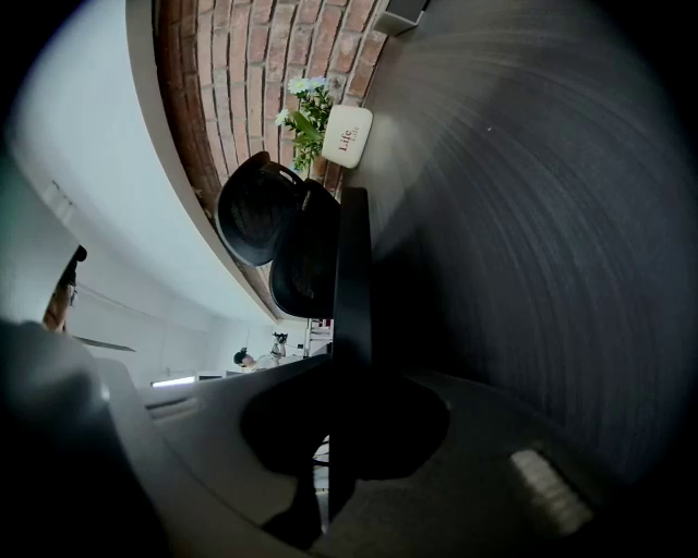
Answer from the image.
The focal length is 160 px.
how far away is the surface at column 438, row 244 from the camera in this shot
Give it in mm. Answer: 79 millimeters
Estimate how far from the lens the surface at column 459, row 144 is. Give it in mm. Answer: 61 millimeters
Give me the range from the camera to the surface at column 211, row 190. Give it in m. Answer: 0.582 meters
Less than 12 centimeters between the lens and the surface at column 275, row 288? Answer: nope
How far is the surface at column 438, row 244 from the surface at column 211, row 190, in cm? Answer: 92.9 centimeters
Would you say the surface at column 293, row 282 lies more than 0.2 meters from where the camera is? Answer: yep
